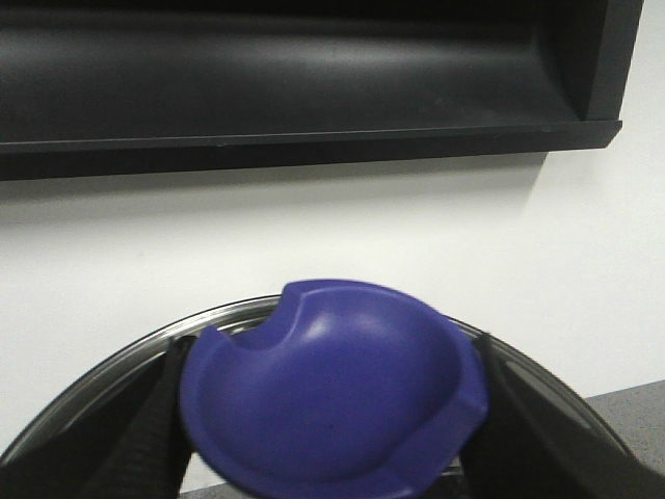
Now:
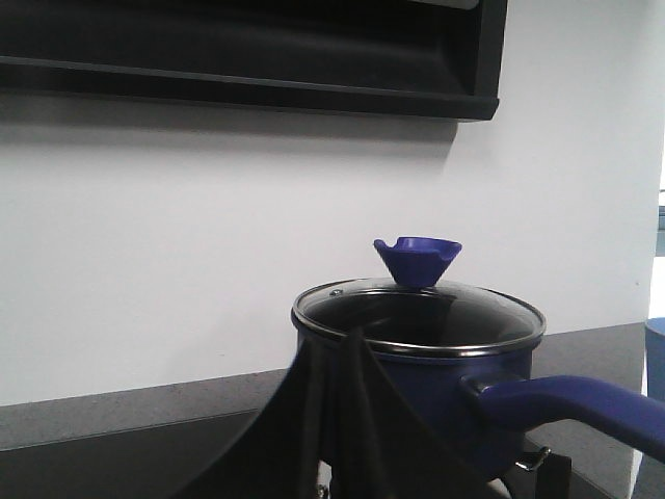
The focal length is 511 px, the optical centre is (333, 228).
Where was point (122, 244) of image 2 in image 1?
[98, 344]
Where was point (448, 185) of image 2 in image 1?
[531, 223]
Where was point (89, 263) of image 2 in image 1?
[58, 371]
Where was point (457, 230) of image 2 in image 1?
[539, 277]
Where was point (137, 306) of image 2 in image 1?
hidden
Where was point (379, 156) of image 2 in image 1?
[441, 195]
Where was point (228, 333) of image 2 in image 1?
hidden
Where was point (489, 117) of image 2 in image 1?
[604, 145]
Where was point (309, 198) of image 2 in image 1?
[345, 258]
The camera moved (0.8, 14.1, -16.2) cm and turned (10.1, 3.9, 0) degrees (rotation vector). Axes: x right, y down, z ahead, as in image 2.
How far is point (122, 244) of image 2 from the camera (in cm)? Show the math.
Match in image 1: (98, 344)
Lens distortion: small
Without the rotation = (98, 344) rotated by (-10.1, -3.9, 0) degrees = (39, 450)
Shift in y = 450 - 244 = 206 px
Pixels from centre = 450 - 228 = 222 px
Depth = (focal length * move down - pixels from centre * move ahead) / shift = (511 * 14.1 - 222 * (-16.2)) / 206 = (7205.1 - (-3596.4)) / 206 = 10801.5 / 206 = 52.4 cm
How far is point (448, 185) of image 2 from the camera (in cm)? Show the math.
Match in image 1: (531, 223)
Lens distortion: small
Without the rotation = (531, 223) rotated by (-10.1, -3.9, 0) degrees = (494, 313)
Shift in y = 313 - 185 = 128 px
Pixels from centre = 313 - 228 = 85 px
Depth = (focal length * move down - pixels from centre * move ahead) / shift = (511 * 14.1 - 85 * (-16.2)) / 128 = (7205.1 - (-1377)) / 128 = 8582.1 / 128 = 67.0 cm
